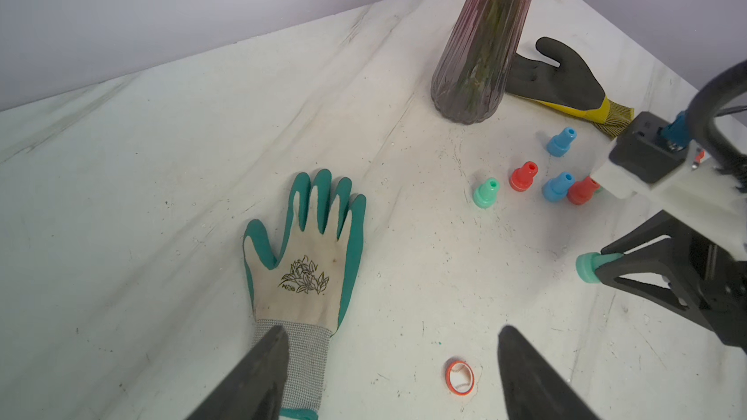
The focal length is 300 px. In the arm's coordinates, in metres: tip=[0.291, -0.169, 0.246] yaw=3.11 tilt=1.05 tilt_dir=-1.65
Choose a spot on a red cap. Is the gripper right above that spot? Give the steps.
Red cap: pixel (524, 174)
Going straight down, the gripper lands at: (378, 370)
Gap right in the picture ~ 0.174 m
Gap up in the picture ~ 0.193 m
Picture right, in the arm's axes = (cos(yaw), sin(yaw)) = (cos(3.11), sin(3.11)) = (-1.000, 0.032)
Picture up, in the arm's axes = (-sin(yaw), cos(yaw)) = (-0.032, -1.000)
Move = gap right * picture right + gap up * picture up = 0.174 * (-1.000, 0.032) + 0.193 * (-0.032, -1.000) = (-0.180, -0.187) m
Goal = tip + move = (0.291, -0.169) + (-0.180, -0.187) = (0.111, -0.356) m
Length of the move = sqrt((-0.180)**2 + (-0.187)**2) = 0.260 m
Lined up (within 0.02 m)? 0.260 >= 0.02, so no
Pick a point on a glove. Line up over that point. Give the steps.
Glove: pixel (301, 285)
Going straight down, the gripper lands at: (378, 370)
Gap right in the picture ~ -0.081 m
Gap up in the picture ~ 0.069 m
Picture right, in the arm's axes = (cos(yaw), sin(yaw)) = (cos(3.11), sin(3.11)) = (-1.000, 0.032)
Picture up, in the arm's axes = (-sin(yaw), cos(yaw)) = (-0.032, -1.000)
Move = gap right * picture right + gap up * picture up = -0.081 * (-1.000, 0.032) + 0.069 * (-0.032, -1.000) = (0.079, -0.072) m
Goal = tip + move = (0.291, -0.169) + (0.079, -0.072) = (0.370, -0.241) m
Length of the move = sqrt(0.079**2 + (-0.072)**2) = 0.107 m
Lined up already (within 0.02 m)? 0.107 >= 0.02, so no
